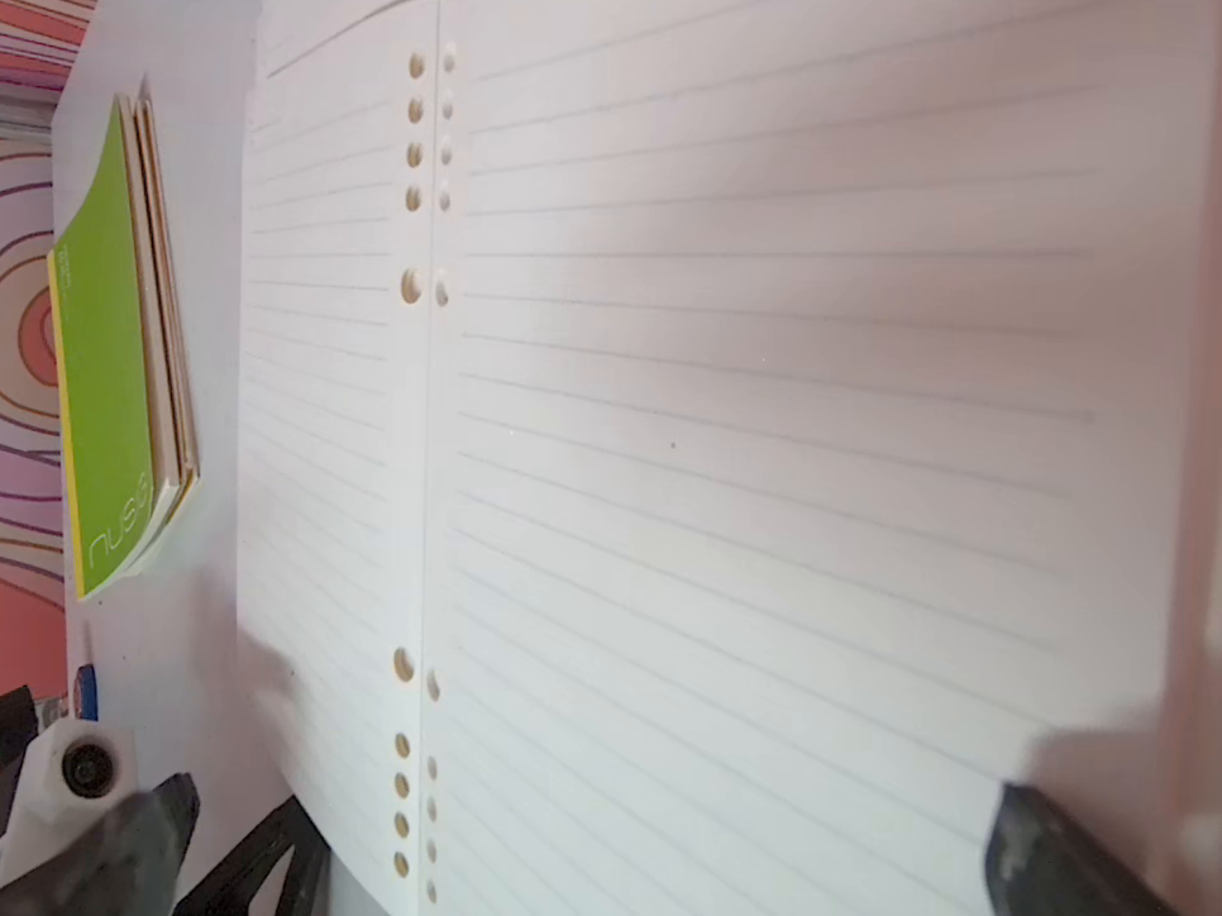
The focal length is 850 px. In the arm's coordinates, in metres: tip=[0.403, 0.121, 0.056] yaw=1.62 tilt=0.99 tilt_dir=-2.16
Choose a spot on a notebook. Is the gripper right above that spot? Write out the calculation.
Notebook: pixel (128, 438)
Going straight down, the gripper lands at: (828, 748)
Offset right in the picture ≈ -0.402 m
Offset up in the picture ≈ 0.029 m
Picture right, in the arm's axes = (cos(yaw), sin(yaw)) = (cos(1.62), sin(1.62)) = (-0.049, 0.999)
Picture up, in the arm's axes = (-sin(yaw), cos(yaw)) = (-0.999, -0.049)
Move = offset right * picture right + offset up * picture up = -0.402 * (-0.049, 0.999) + 0.029 * (-0.999, -0.049) = (-0.009, -0.403) m
Goal = tip + move = (0.403, 0.121) + (-0.009, -0.403) = (0.394, -0.282) m
Length of the move = sqrt((-0.009)^2 + (-0.403)^2) = 0.403 m
Lined up (within 0.02 m)? 0.403 >= 0.02, so no
